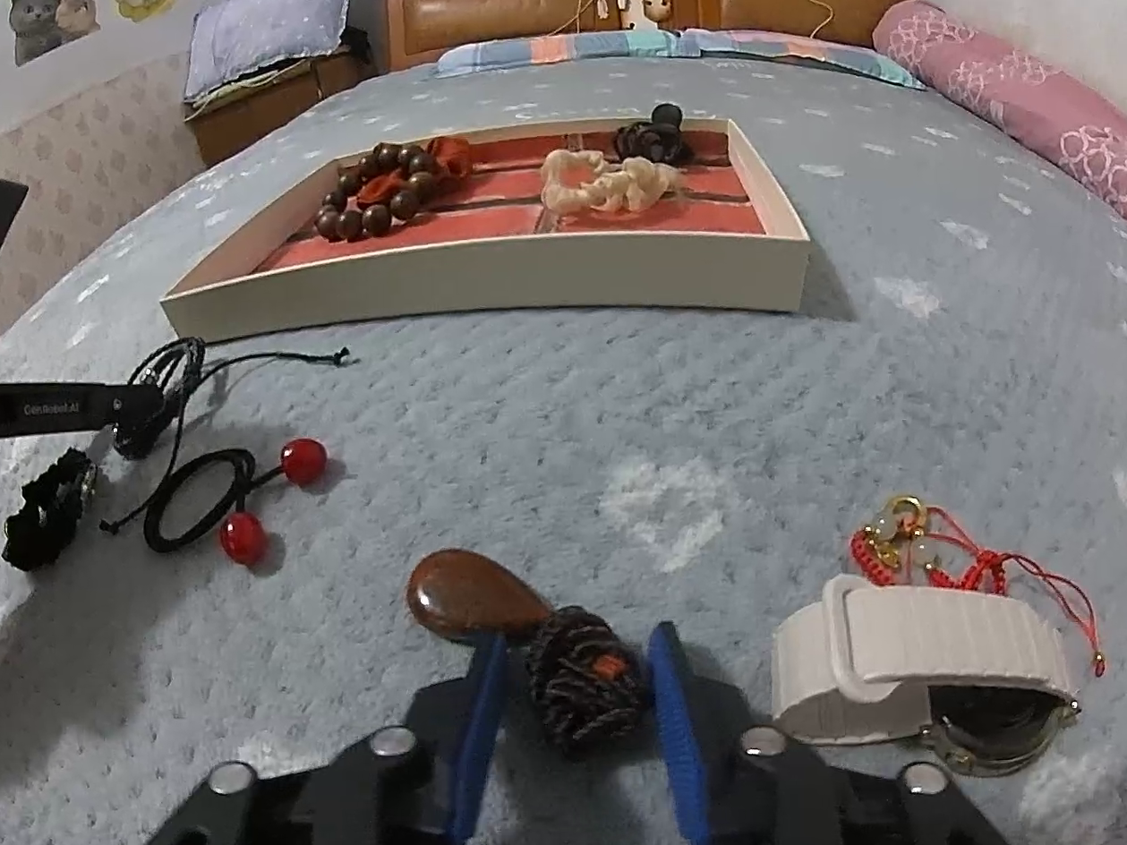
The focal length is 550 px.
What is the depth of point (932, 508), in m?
0.141
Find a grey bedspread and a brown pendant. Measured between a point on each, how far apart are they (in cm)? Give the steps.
Grey bedspread: at (998, 353), depth: about 18.6 cm
Brown pendant: at (461, 592), depth: about 13.0 cm
Offset across the image: about 23.2 cm
Depth offset = 18.6 - 13.0 = 5.6 cm
Total distance = sqrt(offset across the image^2 + depth offset^2) = sqrt(23.2^2 + 5.6^2) = 23.9 cm
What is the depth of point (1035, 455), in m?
0.148
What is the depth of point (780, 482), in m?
0.154
